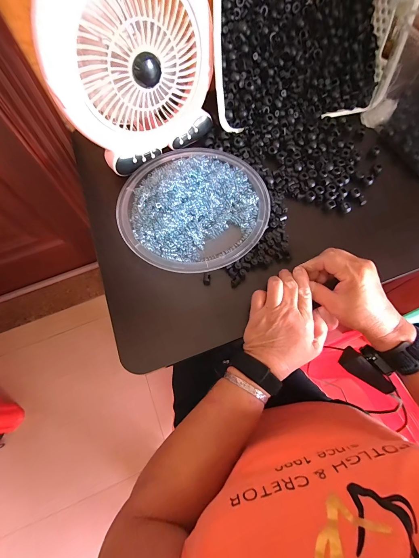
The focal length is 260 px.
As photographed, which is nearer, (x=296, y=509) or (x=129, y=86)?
(x=296, y=509)

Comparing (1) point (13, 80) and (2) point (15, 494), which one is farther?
(2) point (15, 494)

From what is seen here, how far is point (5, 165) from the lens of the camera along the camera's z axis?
708 millimetres

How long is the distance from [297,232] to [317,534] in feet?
1.197

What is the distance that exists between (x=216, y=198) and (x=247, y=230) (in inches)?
2.88

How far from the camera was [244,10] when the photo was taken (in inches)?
17.08

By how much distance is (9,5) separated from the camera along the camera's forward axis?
0.356 meters

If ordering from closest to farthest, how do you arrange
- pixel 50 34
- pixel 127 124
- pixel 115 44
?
pixel 50 34 → pixel 115 44 → pixel 127 124

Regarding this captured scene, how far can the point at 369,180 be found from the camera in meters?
0.430

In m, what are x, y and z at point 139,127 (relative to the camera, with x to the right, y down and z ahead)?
(-0.113, -0.245, 0.421)

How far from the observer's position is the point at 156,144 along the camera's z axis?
0.452 m

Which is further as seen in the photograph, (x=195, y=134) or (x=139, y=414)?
(x=139, y=414)

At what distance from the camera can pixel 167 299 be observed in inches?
23.90

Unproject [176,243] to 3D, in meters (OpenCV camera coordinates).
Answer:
(-0.049, -0.054, 0.391)

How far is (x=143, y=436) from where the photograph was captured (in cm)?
99.9

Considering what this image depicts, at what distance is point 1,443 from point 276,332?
3.908 ft

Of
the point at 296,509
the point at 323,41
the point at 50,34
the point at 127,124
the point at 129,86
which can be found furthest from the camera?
the point at 323,41

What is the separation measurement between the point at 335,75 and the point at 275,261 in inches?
14.48

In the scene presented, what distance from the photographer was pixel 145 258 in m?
0.378

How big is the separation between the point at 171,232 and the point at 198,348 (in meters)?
0.300

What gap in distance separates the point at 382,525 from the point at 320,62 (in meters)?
0.620

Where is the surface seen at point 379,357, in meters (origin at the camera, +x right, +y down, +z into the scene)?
(0.220, 0.101, 0.337)

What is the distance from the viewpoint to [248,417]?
300 millimetres
